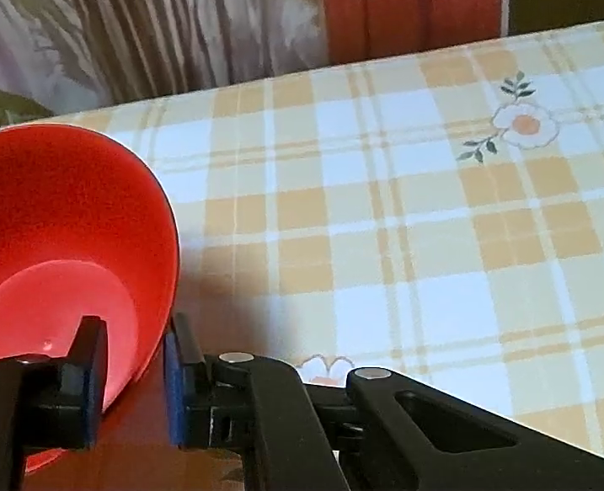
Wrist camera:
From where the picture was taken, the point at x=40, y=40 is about 35.1cm away.
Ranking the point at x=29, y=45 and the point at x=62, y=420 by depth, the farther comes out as the point at x=29, y=45.
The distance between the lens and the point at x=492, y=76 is 29.2cm.
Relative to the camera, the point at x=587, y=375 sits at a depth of 19.8cm.
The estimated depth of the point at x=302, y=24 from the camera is 33.3cm.
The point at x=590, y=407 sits 19.2cm from the camera.
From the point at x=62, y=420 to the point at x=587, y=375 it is 17.4cm.
